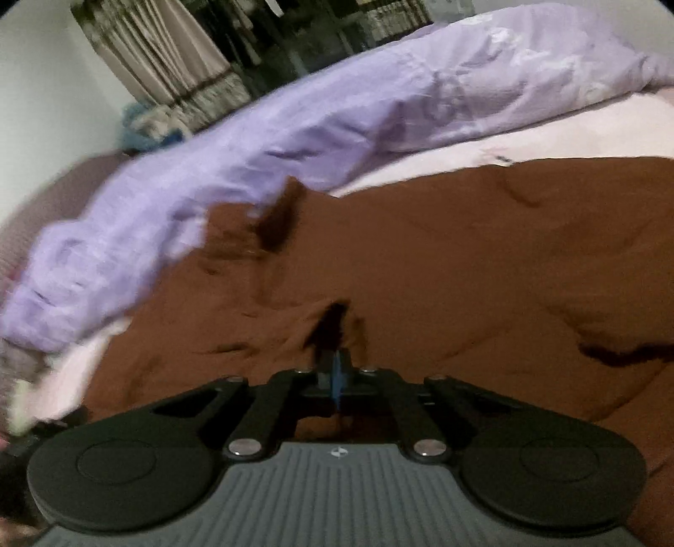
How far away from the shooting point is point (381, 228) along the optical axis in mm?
248

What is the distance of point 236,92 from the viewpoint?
180.6 cm

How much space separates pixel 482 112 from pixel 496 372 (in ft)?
1.069

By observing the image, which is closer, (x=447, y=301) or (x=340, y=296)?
(x=447, y=301)

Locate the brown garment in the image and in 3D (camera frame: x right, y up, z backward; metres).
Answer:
(442, 269), at (0.067, 0.008, -0.195)

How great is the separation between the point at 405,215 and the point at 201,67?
223.3cm

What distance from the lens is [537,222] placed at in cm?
17.8

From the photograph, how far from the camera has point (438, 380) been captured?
3.45 inches

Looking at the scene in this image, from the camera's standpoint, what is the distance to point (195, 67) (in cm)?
161.8

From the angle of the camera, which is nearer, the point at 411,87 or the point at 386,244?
the point at 386,244

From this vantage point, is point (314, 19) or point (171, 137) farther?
point (314, 19)

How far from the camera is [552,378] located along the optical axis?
12.0 centimetres

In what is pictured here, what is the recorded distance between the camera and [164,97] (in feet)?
5.584

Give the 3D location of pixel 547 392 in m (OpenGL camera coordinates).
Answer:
(0.099, -0.053, -0.118)

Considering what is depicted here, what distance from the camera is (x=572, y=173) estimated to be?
0.606 feet

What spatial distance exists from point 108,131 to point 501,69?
265.8cm

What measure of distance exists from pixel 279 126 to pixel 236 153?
9.6 cm

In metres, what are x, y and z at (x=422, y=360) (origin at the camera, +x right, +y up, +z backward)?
(0.046, -0.043, -0.164)
